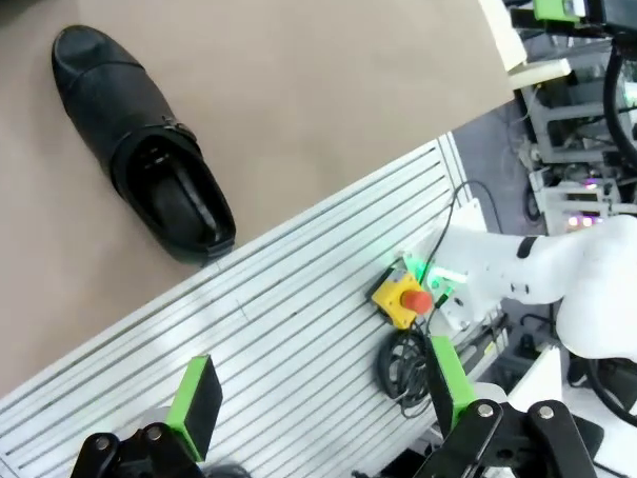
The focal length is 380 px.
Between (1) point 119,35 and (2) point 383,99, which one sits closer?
(1) point 119,35

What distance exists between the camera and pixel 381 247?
0.674 meters

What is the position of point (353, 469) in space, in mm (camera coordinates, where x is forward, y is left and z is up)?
(632, -67, -434)

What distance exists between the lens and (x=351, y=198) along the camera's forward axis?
1.805 ft

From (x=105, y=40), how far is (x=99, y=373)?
0.363 metres

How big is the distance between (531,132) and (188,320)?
7.729ft

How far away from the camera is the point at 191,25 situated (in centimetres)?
39.8

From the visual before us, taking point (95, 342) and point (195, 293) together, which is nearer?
point (95, 342)

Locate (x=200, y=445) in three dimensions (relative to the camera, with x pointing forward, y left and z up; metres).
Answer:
(0.104, 0.037, -0.065)

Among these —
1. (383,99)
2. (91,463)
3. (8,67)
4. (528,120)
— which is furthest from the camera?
(528,120)

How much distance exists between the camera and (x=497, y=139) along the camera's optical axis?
1890mm

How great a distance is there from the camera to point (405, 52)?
548mm

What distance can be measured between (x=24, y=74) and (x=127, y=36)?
13.0 cm

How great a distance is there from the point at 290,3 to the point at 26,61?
34.9 cm

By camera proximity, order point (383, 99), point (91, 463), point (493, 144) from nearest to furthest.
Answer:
point (91, 463) < point (383, 99) < point (493, 144)

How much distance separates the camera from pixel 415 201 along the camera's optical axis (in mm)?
713

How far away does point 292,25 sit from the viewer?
0.459 meters

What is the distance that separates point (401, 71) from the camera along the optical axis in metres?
0.541

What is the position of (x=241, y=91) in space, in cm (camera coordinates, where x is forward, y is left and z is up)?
(42.7, 9.1, 17.6)

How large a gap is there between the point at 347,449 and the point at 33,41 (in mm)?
791

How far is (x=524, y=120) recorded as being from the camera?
2.053m

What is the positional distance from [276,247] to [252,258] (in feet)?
0.108

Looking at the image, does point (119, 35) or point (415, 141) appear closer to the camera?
point (119, 35)
